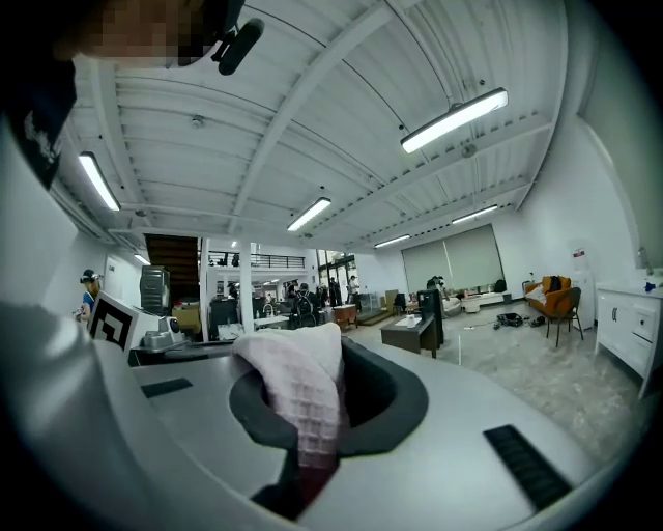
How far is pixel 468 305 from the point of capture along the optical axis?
12.385 ft

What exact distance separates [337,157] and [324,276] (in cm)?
399.6

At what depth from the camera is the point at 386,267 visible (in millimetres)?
5526

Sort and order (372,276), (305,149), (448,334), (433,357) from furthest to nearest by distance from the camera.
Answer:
(372,276) → (448,334) → (433,357) → (305,149)

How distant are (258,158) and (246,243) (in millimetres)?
2498

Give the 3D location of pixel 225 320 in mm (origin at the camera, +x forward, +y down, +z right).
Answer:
(2932, 1369, -2373)

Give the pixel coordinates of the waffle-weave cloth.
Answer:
[300,399]

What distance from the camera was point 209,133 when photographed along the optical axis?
1.132 metres

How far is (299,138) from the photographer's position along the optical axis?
1.487 metres

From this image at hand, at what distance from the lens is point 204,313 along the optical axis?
282.8cm

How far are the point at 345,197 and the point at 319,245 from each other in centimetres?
214.1

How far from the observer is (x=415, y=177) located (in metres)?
2.031

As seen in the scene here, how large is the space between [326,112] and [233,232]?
311.2 centimetres

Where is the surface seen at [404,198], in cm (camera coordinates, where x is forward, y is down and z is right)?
(295.4, -124.0, 146.9)

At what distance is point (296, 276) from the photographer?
4.886 meters

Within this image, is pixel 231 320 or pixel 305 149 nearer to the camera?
pixel 305 149

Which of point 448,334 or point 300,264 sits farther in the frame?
point 300,264

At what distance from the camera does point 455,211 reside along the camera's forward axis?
3082 millimetres
